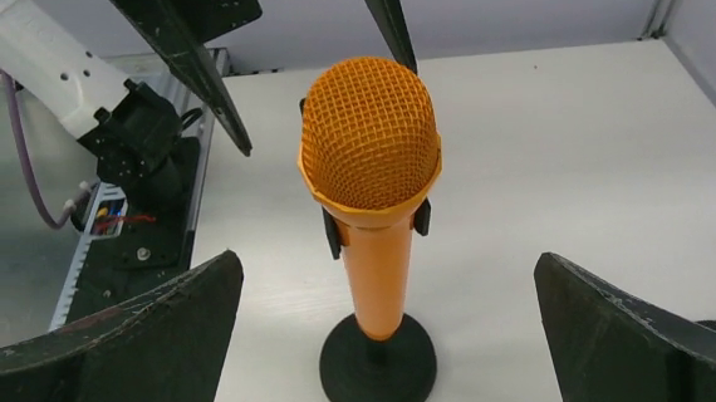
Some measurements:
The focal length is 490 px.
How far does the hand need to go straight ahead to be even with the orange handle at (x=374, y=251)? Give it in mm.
34mm
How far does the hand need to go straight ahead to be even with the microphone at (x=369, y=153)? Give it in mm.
22mm
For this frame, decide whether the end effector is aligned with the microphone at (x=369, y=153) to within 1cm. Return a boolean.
False
